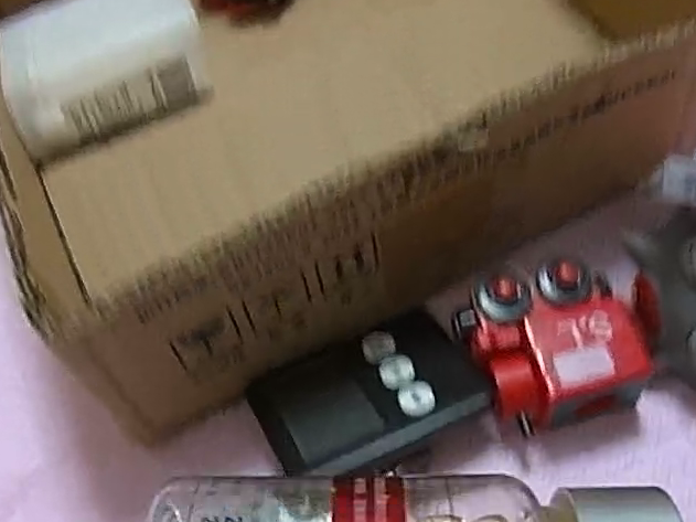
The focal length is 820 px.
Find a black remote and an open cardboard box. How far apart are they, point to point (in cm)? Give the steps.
Black remote: pixel (375, 401), depth: about 24.9 cm
Open cardboard box: pixel (392, 241), depth: about 24.4 cm
Offset in the image plane: about 4.8 cm
Depth offset = 24.9 - 24.4 = 0.5 cm
Distance = sqrt(offset in the image plane^2 + depth offset^2) = sqrt(4.8^2 + 0.5^2) = 4.8 cm
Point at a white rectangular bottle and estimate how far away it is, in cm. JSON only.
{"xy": [105, 70], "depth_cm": 28.3}
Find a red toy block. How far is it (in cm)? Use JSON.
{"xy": [563, 345], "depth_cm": 24.5}
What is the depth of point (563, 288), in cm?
25.4
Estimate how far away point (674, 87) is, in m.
0.26
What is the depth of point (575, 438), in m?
0.26
